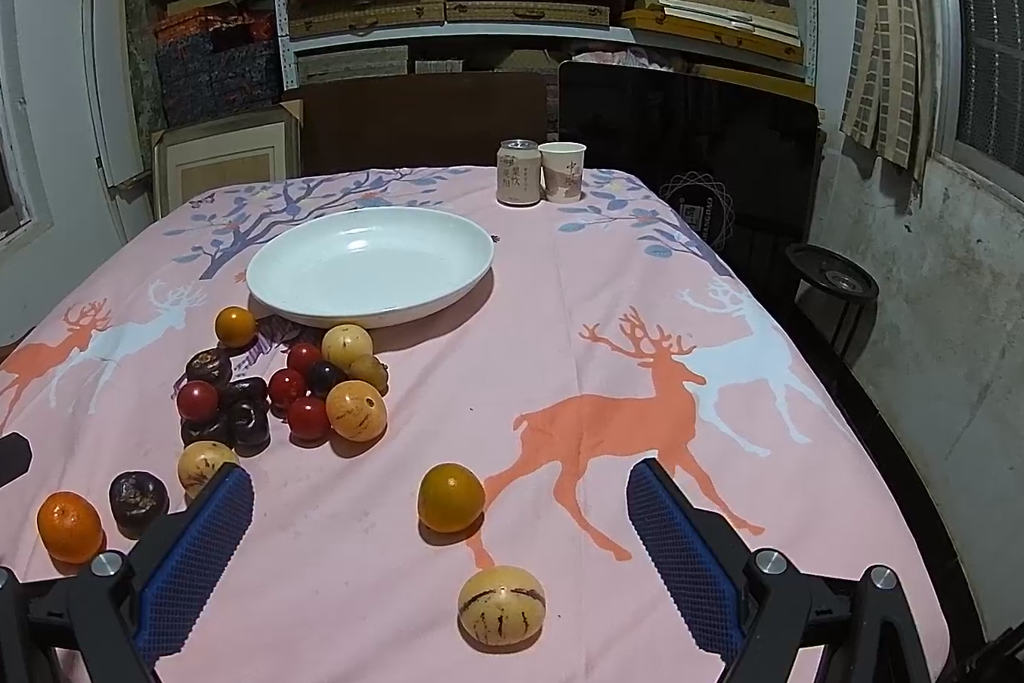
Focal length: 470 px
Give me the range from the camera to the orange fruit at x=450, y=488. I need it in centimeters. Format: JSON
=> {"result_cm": 23.7}
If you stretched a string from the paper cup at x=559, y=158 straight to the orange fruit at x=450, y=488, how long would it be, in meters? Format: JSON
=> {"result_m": 0.544}
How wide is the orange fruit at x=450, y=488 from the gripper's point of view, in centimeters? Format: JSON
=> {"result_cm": 3.6}
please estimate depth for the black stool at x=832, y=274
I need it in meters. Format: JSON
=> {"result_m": 1.090}
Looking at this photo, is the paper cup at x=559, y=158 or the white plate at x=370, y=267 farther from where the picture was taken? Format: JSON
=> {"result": "paper cup"}
